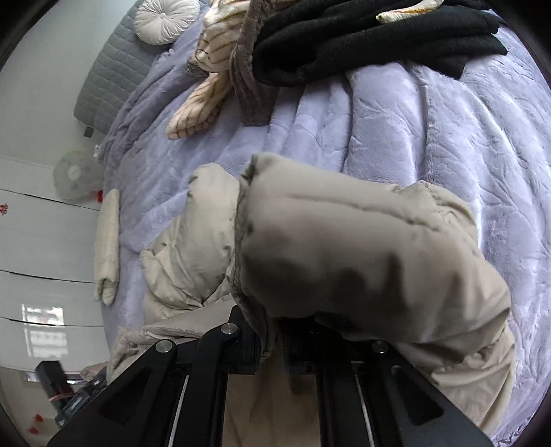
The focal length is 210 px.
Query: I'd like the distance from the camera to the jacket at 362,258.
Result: 2.1 inches.
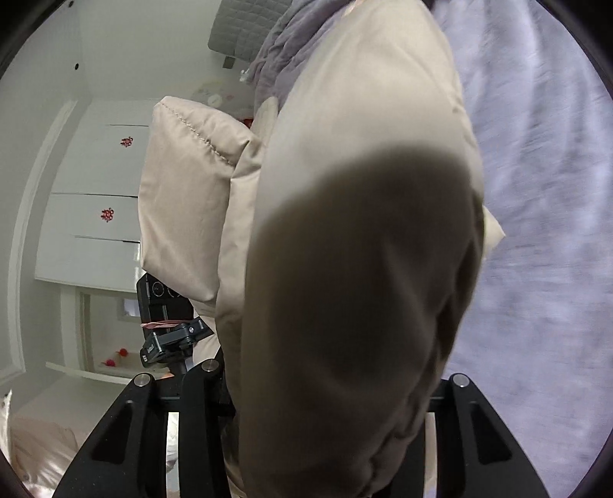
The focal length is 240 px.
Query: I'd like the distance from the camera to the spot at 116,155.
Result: 58.2 inches.
